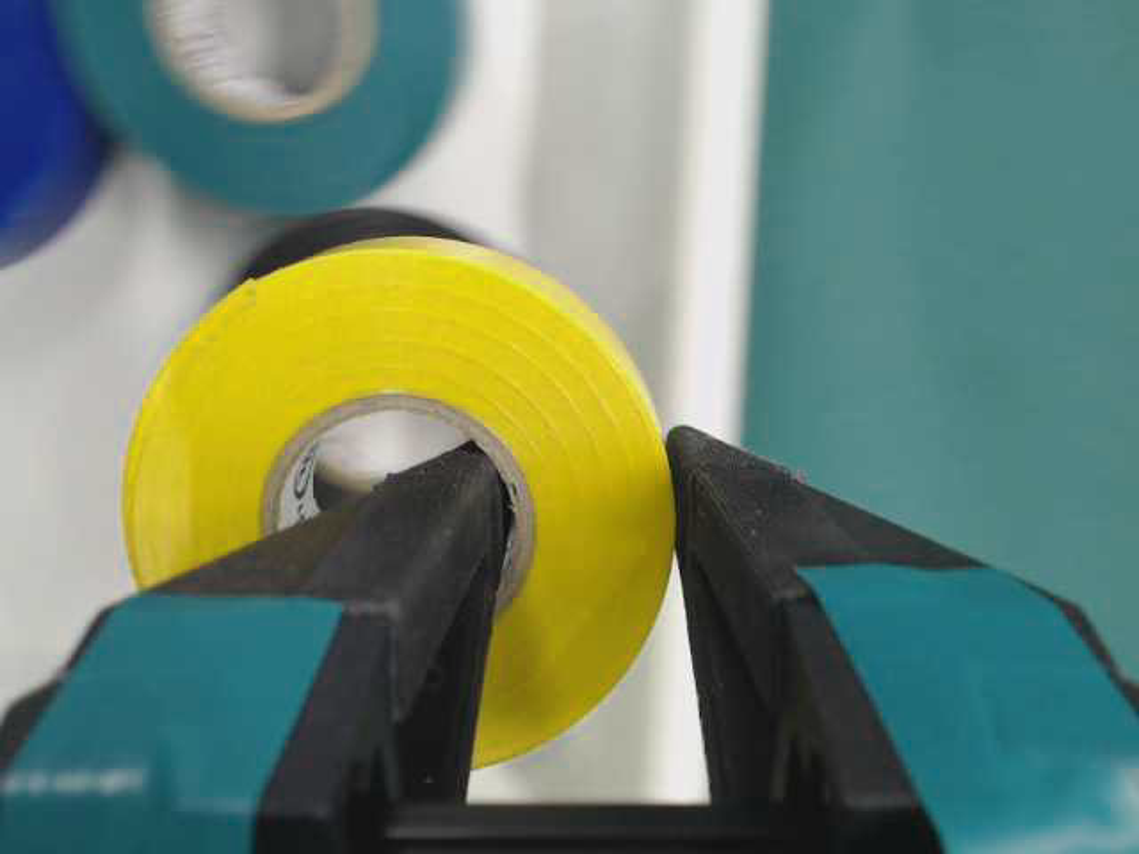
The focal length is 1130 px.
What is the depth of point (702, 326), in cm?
19.3
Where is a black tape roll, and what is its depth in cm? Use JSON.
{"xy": [333, 230], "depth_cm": 21.3}
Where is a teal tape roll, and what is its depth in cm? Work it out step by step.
Pixel: (267, 146)
Opposite edges: (96, 106), (442, 106)
Size in the image = 442 − 96 = 346 px
Real size ≈ 6.4 cm
Distance = focal length × real size / size in the image = 1130 × 6.4 / 346 = 20.9 cm
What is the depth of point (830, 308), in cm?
22.9
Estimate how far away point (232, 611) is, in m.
0.091
